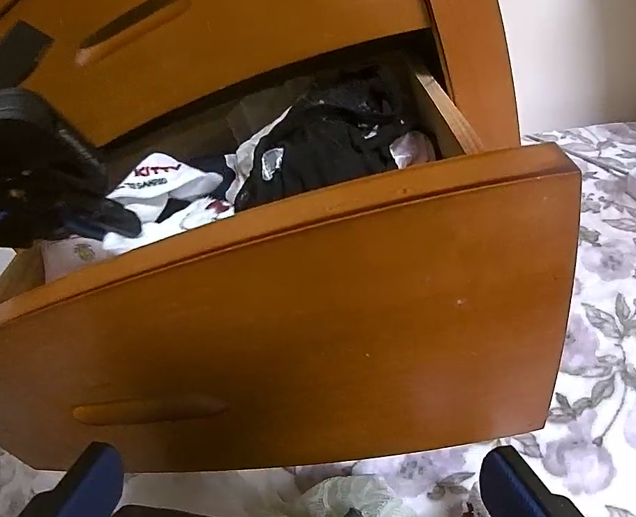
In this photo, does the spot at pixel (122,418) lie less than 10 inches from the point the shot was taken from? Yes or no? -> yes
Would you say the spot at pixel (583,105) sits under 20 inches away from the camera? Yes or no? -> no
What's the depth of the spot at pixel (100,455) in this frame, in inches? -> about 3.6 inches
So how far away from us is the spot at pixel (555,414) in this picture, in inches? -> about 11.6 inches
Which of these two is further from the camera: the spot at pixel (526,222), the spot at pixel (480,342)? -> the spot at pixel (480,342)
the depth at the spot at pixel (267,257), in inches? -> about 4.8 inches
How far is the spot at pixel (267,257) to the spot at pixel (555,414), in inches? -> about 11.8 inches
